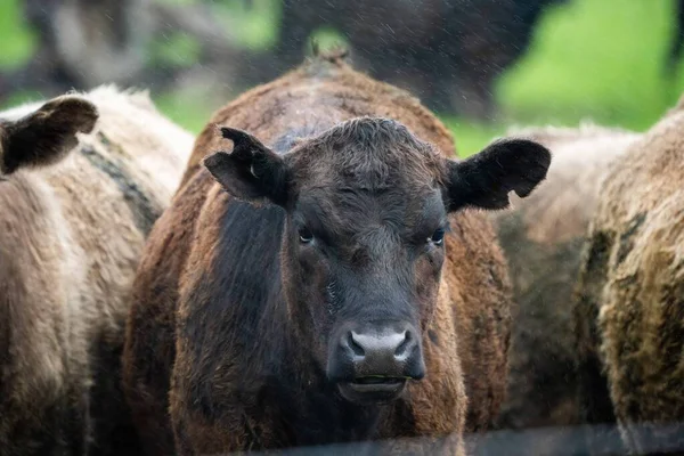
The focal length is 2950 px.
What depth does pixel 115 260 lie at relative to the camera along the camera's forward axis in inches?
691

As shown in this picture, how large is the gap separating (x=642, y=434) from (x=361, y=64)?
22211mm

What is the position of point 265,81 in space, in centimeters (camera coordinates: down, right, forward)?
(-204, -107, 4103)

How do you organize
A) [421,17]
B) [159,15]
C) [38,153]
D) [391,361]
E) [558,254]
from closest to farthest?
[391,361] → [38,153] → [558,254] → [421,17] → [159,15]

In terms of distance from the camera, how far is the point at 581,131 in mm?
23250

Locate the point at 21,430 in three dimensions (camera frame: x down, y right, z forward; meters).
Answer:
(1.02, -1.62, 14.90)

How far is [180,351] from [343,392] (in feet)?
7.57

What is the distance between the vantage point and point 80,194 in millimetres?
17750

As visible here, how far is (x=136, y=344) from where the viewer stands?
15.8m

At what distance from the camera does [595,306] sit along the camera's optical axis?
691 inches

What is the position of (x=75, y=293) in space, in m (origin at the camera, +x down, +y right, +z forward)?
(0.37, -1.49, 16.44)

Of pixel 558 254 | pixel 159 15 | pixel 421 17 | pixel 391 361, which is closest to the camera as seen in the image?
pixel 391 361

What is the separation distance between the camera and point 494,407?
53.8 ft

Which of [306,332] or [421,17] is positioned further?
[421,17]

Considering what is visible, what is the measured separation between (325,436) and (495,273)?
404 cm

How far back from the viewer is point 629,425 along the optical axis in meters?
16.1

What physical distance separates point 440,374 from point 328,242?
1383mm

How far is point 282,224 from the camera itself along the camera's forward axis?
43.1 ft

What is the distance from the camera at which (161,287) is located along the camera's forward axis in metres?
15.4

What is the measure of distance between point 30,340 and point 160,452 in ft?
4.97

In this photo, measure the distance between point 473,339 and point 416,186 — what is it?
3395mm

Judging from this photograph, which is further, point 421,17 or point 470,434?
point 421,17

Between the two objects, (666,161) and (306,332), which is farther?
(666,161)
